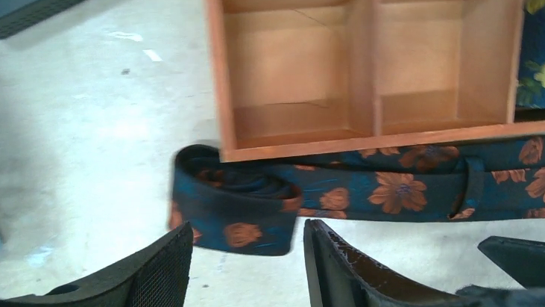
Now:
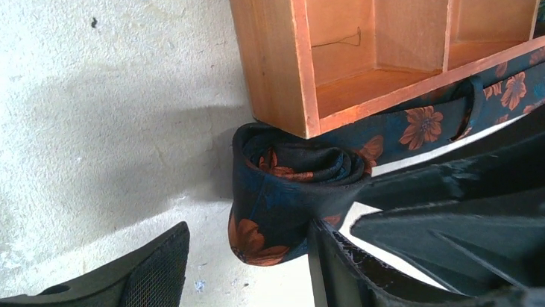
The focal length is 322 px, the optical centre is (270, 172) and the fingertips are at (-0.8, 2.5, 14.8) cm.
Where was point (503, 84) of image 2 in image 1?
[530, 172]
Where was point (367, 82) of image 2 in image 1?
[316, 136]
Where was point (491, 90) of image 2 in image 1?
[507, 174]
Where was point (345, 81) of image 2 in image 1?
[304, 134]
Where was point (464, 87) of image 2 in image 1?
[461, 164]
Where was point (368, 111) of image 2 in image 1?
[284, 152]
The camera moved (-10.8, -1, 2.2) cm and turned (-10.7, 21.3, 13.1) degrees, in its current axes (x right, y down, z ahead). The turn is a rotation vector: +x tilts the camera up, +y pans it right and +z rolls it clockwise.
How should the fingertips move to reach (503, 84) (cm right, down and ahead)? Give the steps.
In image 1: (530, 172)
Lens distortion: small
Without the rotation = (530, 172) rotated by (10.7, -21.3, -13.1) degrees = (366, 79)
Parallax in x = 366 - 503 = -137 px
Pixels from centre = 366 - 270 = 96 px
Depth = (focal length * move right - pixels from centre * move ahead) / parallax = (322 * (-10.8) - 96 * 2.2) / (-137) = (-3477.6 - 211.2) / (-137) = -3688.8 / (-137) = 26.9 cm
Right of the camera ~ 19.8 cm
Down from the camera ~ -7.5 cm
From the fingertips = (right, down, depth) - fingertips = (19.8, -7.5, 26.9) - (-0.8, 2.5, 14.8) = (20.6, -10.0, 12.1) cm
Between the fingers? no
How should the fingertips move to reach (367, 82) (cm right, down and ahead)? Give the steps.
In image 1: (316, 136)
Lens distortion: small
Without the rotation = (316, 136) rotated by (10.7, -21.3, -13.1) degrees = (177, 75)
Parallax in x = 177 - 367 = -190 px
Pixels from centre = 177 - 270 = -93 px
Depth = (focal length * move right - pixels from centre * move ahead) / parallax = (322 * (-10.8) - (-93) * 2.2) / (-190) = (-3477.6 - (-204.6)) / (-190) = -3273 / (-190) = 17.2 cm
Right of the camera = (x - centre x) * depth / focal length = (367 - 270) * 17.2 / 322 = 5.2 cm
Down from the camera = (y - centre y) * depth / focal length = (82 - 172) * 17.2 / 322 = -4.8 cm
From the fingertips = (right, down, depth) - fingertips = (5.2, -4.8, 17.2) - (-0.8, 2.5, 14.8) = (6.0, -7.3, 2.4) cm
Between the fingers? no
